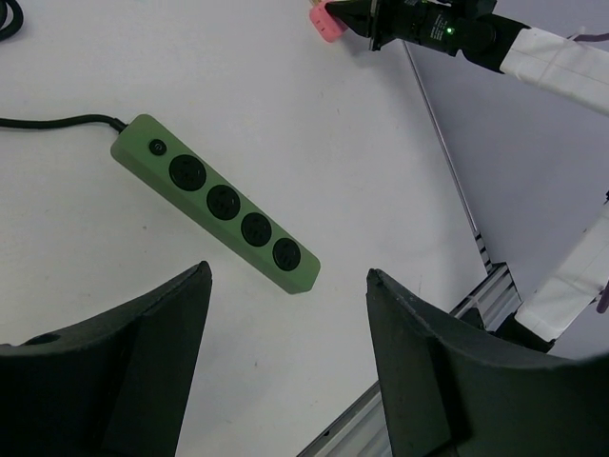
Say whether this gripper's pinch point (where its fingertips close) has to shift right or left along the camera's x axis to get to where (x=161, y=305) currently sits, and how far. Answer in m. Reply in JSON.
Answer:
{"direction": "left", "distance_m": 0.033}

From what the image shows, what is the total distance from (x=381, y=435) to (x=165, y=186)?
40.3 cm

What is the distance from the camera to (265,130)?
46.8 cm

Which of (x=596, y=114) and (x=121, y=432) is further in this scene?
(x=596, y=114)

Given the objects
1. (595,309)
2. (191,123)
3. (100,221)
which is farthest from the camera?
(595,309)

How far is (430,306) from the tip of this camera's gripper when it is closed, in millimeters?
62

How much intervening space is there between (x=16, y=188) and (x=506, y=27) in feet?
1.793

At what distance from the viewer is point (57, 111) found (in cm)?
32.5

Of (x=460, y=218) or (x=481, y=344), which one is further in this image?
(x=460, y=218)

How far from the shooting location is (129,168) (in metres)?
0.347

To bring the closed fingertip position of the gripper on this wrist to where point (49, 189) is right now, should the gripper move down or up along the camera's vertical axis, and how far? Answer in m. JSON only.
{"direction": "up", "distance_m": 0.052}

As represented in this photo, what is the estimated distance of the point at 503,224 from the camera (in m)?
0.776

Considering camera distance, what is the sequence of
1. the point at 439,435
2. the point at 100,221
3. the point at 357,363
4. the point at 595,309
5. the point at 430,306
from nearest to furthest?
the point at 439,435 < the point at 430,306 < the point at 100,221 < the point at 357,363 < the point at 595,309

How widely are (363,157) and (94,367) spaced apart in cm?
54.7

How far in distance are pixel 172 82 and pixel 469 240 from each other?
60.3cm

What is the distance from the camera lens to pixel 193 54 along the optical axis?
426 millimetres

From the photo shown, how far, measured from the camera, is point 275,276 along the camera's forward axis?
0.412m

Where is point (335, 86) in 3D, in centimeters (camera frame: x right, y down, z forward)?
(5.0, -22.4, 57.4)

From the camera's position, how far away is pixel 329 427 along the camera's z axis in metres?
0.432

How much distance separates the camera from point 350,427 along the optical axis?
44.9 cm

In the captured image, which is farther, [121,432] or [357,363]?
[357,363]

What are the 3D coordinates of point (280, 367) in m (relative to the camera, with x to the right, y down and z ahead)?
(-0.025, 0.149, 0.409)

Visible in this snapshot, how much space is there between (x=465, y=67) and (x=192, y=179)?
2.093 ft

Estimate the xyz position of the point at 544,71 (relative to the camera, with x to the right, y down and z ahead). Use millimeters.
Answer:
(282, -185, 430)

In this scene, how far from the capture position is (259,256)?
39.1cm

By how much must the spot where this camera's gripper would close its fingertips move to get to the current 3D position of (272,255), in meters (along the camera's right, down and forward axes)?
(-0.027, 0.009, 0.250)

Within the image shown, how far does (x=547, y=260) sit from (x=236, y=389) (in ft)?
2.213
